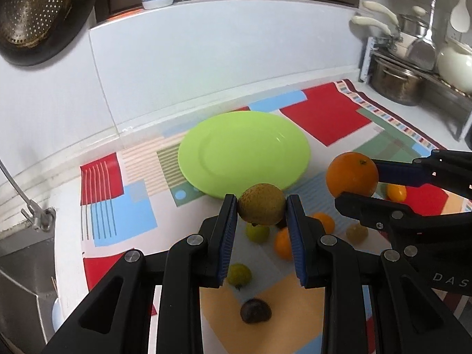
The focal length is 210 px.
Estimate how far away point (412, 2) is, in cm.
46.1
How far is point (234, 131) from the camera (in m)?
0.399
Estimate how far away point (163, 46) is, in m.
0.303
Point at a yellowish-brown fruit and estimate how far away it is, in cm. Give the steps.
Pixel: (262, 204)
Opposite edges: (238, 204), (285, 204)
Apparent size = 285 - 238 = 47 px
True size: about 2.7 cm
Distance = focal length * true size / apparent size = 210 * 2.7 / 47 = 12.1 cm
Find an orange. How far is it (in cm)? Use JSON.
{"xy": [353, 173], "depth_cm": 13.4}
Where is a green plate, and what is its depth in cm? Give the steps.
Pixel: (233, 151)
Opposite edges: (179, 164), (307, 141)
Apparent size = sqrt((307 - 179)^2 + (164 - 141)^2) = 130 px
True size: about 21.5 cm
Distance = focal length * true size / apparent size = 210 * 21.5 / 130 = 34.7 cm
